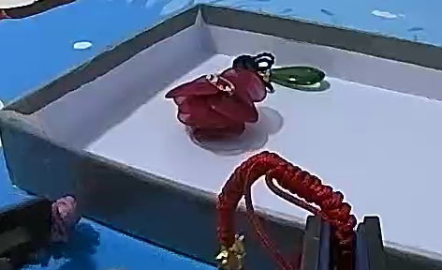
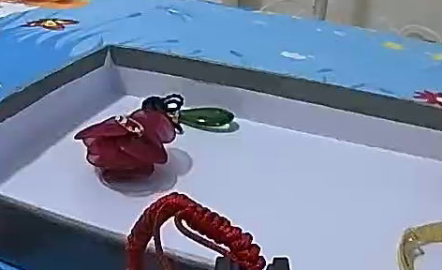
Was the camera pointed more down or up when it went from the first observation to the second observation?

Up.

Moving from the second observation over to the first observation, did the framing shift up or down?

Down.

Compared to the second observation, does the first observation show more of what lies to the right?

No.

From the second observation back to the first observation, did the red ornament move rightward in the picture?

Yes.

